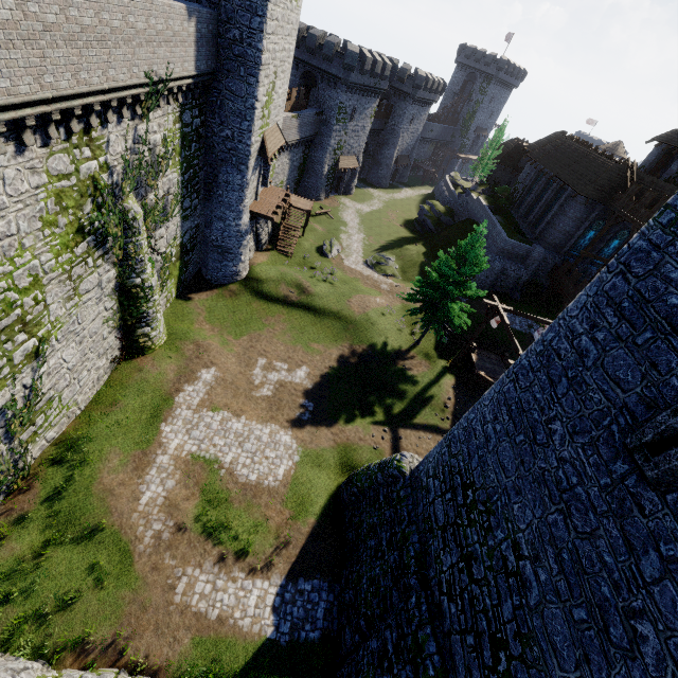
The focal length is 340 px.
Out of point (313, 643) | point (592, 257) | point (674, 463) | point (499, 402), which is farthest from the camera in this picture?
point (592, 257)

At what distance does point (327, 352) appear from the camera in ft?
86.3

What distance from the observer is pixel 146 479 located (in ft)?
50.5

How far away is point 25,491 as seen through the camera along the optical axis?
13.7 meters

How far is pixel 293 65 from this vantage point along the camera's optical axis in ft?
137

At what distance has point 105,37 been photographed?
436 inches

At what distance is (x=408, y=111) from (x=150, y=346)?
56386mm

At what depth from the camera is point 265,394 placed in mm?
21531

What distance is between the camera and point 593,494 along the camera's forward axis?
635 centimetres

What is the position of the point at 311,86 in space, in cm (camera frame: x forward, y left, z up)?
(4294, 342, 3200)

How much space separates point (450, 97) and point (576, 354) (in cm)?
8837

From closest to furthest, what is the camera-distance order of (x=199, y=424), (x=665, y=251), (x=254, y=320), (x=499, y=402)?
(x=665, y=251) < (x=499, y=402) < (x=199, y=424) < (x=254, y=320)

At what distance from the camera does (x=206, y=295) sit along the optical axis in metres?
26.4

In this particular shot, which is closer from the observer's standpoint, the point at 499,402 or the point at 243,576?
the point at 499,402

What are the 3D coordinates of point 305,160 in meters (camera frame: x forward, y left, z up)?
(45.25, 4.45, 23.83)

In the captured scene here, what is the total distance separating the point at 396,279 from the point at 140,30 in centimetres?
3003

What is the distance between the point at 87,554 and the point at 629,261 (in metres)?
19.3

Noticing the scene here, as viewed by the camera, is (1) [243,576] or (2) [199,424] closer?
(1) [243,576]

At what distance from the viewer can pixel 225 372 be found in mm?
21375

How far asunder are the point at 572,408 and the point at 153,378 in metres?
19.6

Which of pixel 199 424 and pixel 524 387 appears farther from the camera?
pixel 199 424

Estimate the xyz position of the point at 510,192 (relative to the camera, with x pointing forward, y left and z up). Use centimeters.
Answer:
(4684, -2364, 2027)

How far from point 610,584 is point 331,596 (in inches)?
466
